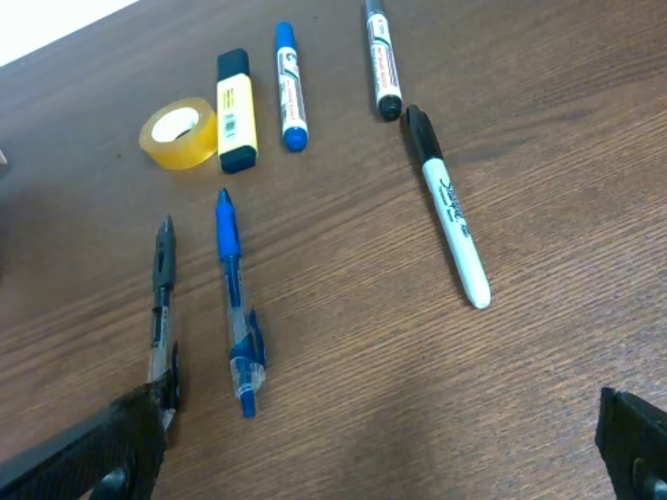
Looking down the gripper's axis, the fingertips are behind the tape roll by 24 cm.
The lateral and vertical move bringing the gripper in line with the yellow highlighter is 10 cm to the left and 2 cm up.
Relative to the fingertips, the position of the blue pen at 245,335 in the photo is higher.
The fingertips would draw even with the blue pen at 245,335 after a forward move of 11 cm.
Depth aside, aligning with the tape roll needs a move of 14 cm to the left and 1 cm up.
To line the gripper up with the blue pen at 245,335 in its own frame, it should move 7 cm to the left and 6 cm down.
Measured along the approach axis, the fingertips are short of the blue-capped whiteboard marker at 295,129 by 22 cm.
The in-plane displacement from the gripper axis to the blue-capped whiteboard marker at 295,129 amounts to 6 cm to the left and 2 cm up.
